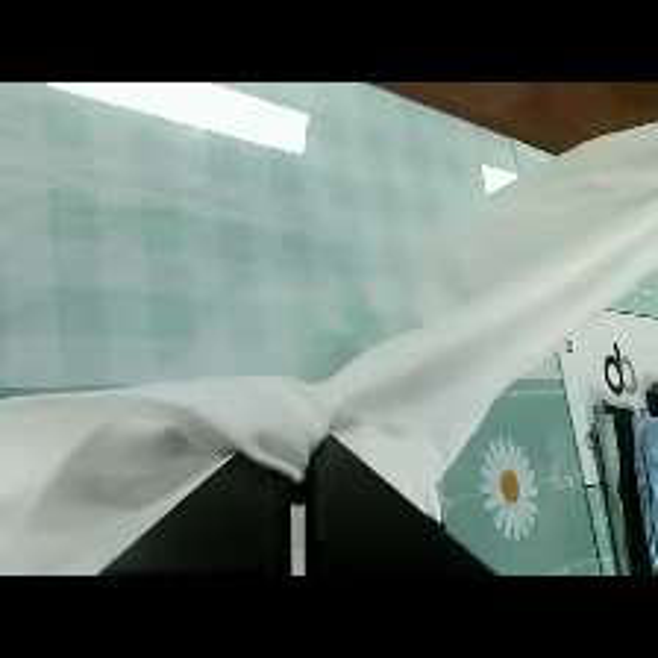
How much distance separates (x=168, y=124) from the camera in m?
0.667

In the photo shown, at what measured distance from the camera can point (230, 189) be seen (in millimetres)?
693

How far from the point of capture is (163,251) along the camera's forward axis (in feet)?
2.039

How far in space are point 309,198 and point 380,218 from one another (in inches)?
4.28

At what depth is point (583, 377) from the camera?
1.028m

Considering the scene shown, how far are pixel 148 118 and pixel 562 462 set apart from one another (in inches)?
26.68

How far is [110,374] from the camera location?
553mm

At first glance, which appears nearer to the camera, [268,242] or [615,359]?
[268,242]

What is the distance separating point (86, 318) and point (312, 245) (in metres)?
0.274

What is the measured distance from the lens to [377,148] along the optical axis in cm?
86.3

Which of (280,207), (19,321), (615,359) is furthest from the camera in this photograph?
(615,359)

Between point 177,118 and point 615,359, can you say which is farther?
point 615,359

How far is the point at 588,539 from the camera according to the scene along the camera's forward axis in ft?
3.073

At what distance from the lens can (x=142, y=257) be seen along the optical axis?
60.6 centimetres

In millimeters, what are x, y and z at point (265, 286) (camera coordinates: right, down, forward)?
(-40, -52, 688)

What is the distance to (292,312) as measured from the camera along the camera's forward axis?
2.298 ft

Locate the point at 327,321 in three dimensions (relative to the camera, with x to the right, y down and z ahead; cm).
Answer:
(2.2, -1.9, 72.9)

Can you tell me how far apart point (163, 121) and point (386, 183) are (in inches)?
11.84

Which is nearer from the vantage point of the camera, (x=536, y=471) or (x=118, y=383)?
(x=118, y=383)

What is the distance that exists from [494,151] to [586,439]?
437 mm

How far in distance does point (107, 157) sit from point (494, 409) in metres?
0.546

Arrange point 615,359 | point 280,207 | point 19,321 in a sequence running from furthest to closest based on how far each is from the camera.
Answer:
point 615,359 > point 280,207 > point 19,321

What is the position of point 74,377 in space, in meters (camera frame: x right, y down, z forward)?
(-0.175, 0.028, 0.534)
